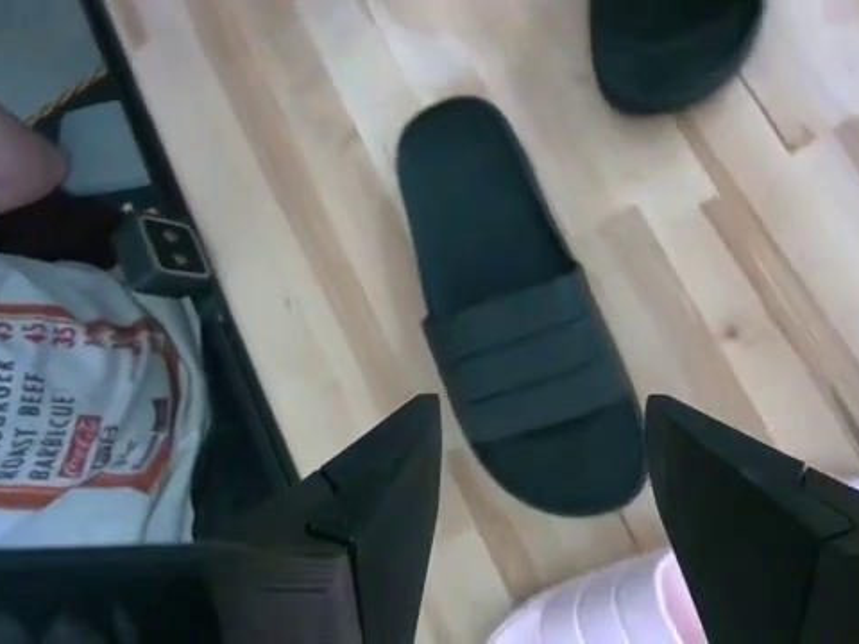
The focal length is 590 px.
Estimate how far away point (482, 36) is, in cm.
38.1
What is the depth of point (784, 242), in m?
0.326
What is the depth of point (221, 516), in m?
0.661
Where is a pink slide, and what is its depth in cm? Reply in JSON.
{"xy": [625, 605], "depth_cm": 28.1}
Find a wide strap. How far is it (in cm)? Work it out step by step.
Location: (527, 358)
Edge pixels: (447, 386), (607, 334)
Apparent size = √((607 − 447)² + (386 − 334)²) = 168 px
Real size ≈ 8.9 cm
Distance from the camera = focal length × real size / apparent size = 590 × 8.9 / 168 = 31.3 cm
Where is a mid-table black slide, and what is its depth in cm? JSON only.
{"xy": [543, 396], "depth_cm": 30.2}
